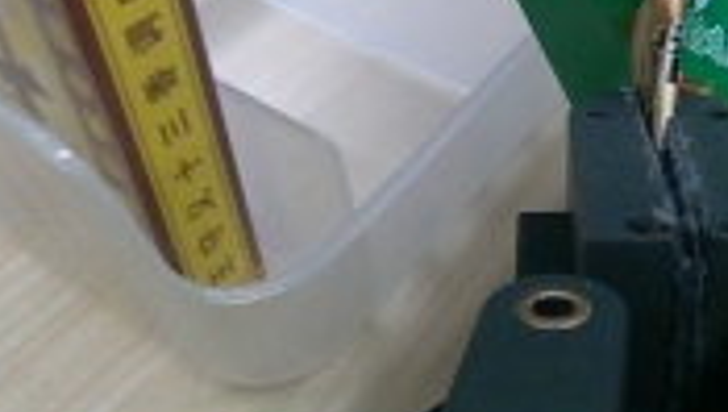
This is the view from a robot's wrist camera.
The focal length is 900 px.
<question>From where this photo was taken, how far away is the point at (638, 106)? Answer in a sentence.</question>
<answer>In this image, the depth of the point at (638, 106) is roughly 100 mm.</answer>
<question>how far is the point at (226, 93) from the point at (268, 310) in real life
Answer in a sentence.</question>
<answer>distance from the point at (268, 310) to the point at (226, 93) is roughly 46 mm</answer>
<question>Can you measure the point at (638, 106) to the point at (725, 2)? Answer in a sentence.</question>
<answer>The distance separating the point at (638, 106) and the point at (725, 2) is roughly 29 mm.</answer>
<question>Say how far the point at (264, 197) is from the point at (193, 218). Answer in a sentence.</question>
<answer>The actual distance between the point at (264, 197) and the point at (193, 218) is close to 16 mm.</answer>
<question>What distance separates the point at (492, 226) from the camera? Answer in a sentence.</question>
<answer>The camera is separated from the point at (492, 226) by 243 mm.</answer>
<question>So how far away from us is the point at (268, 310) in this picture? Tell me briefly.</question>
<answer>The depth of the point at (268, 310) is 180 mm.</answer>
